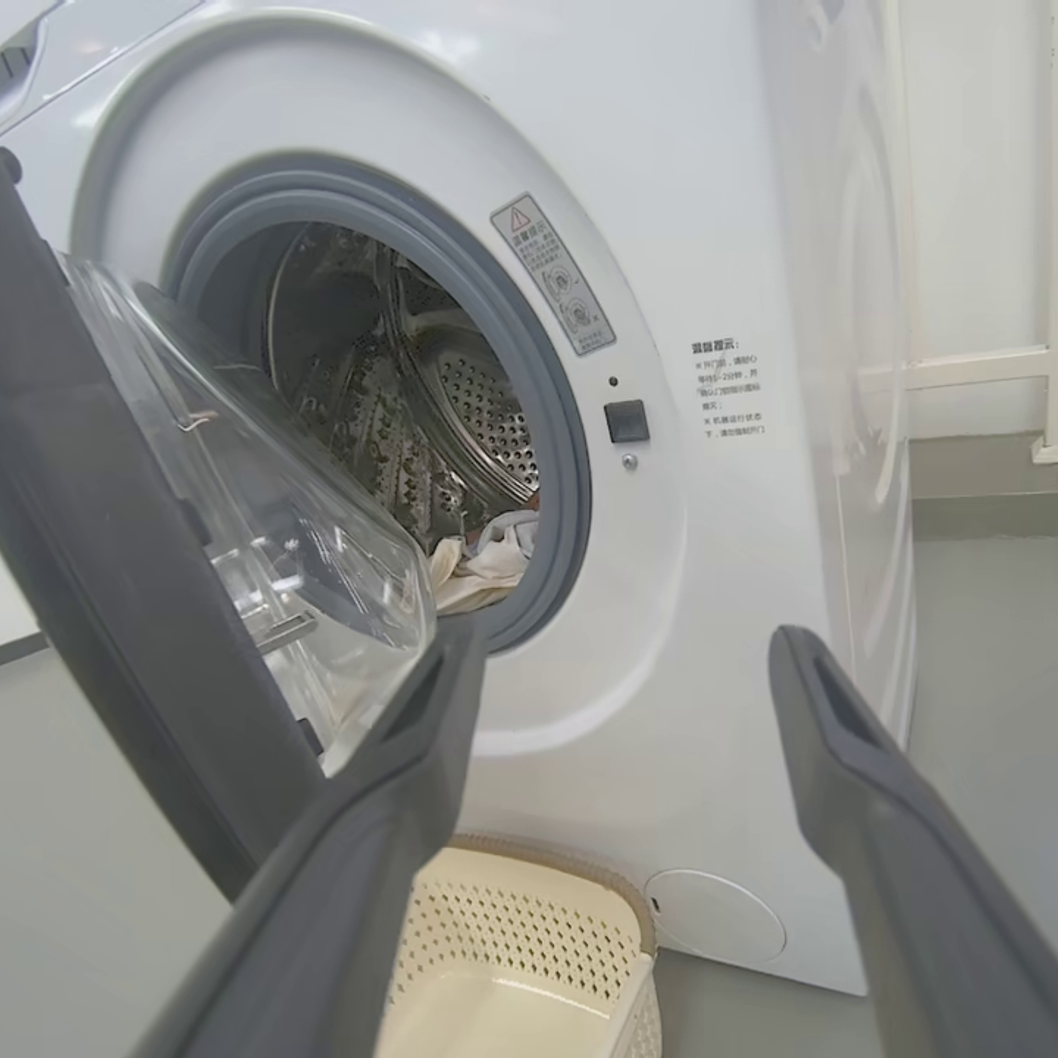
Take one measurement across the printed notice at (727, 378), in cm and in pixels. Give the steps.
Actual size ≈ 4.5 cm
Endpoints: (722, 339), (735, 436)
Size in the image = √((735 - 722)² + (436 - 339)²) = 98 px
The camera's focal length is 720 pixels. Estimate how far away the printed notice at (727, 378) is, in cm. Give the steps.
Distance from the camera = focal length · actual size / size in the image = 720 · 4.5 / 98 = 33.1 cm
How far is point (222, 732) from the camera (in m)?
0.213
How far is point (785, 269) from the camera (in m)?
0.305
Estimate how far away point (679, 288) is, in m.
0.325
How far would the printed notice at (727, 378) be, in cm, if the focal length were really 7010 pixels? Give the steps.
Distance from the camera = focal length · actual size / size in the image = 7010 · 4.5 / 98 = 321.9 cm
